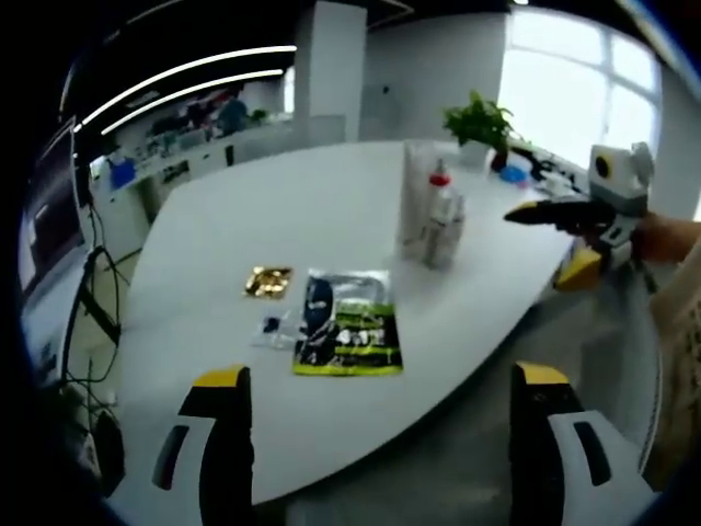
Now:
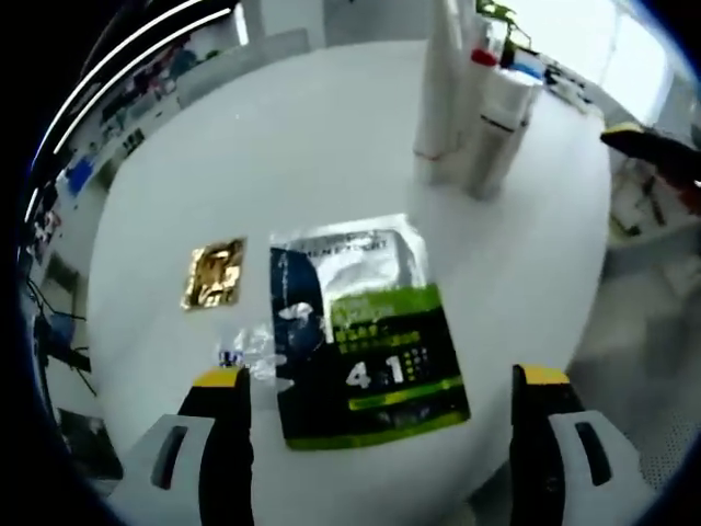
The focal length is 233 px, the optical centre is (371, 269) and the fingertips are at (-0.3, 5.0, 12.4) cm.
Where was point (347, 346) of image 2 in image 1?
[341, 322]
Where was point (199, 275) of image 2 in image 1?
[259, 280]
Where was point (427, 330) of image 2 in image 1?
[385, 323]
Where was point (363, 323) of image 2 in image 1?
[352, 314]
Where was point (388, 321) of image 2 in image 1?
[365, 316]
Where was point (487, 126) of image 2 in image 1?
[432, 224]
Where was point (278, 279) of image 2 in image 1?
[310, 290]
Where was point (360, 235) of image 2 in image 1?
[359, 278]
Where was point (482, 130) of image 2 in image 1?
[430, 226]
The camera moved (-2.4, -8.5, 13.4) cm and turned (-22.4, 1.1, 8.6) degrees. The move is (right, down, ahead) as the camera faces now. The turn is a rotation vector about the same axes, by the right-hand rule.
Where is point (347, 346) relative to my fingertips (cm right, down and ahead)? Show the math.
Match in image 1: (341, 322)
Lens distortion: small
With the camera's turn undone = (341, 322) rotated by (22.4, -1.1, -8.6) degrees = (338, 234)
Parallax in y = 234 - 346 = -112 px
Pixels from centre = 234 - 269 = -35 px
Depth = (focal length × move down - pixels from centre × move ahead) / parallax = (233 × (-8.5) - (-35) × 13.4) / (-112) = (-1980.5 - (-469)) / (-112) = -1511.5 / (-112) = 13.5 cm
Right of the camera ≈ -1.5 cm
Down from the camera ≈ 4.7 cm
Offset = (right, down, depth) - fingertips = (-1.5, 4.7, 13.5) - (-0.3, 5.0, 12.4) = (-1.2, -0.3, 1.1) cm
Would the fingertips close on that exact spot? maybe
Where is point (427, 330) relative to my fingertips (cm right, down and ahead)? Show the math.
Match in image 1: (385, 323)
Lens distortion: small
With the camera's turn undone = (385, 323) rotated by (22.4, -1.1, -8.6) degrees = (381, 229)
Parallax in y = 229 - 330 = -101 px
Pixels from centre = 229 - 269 = -40 px
Depth = (focal length × move down - pixels from centre × move ahead) / parallax = (233 × (-8.5) - (-40) × 13.4) / (-101) = (-1980.5 - (-536)) / (-101) = -1444.5 / (-101) = 14.3 cm
Right of the camera ≈ 3.6 cm
Down from the camera ≈ 3.9 cm
Offset = (right, down, depth) - fingertips = (3.6, 3.9, 14.3) - (-0.3, 5.0, 12.4) = (3.9, -1.1, 1.9) cm
Would the fingertips close on that exact spot? no
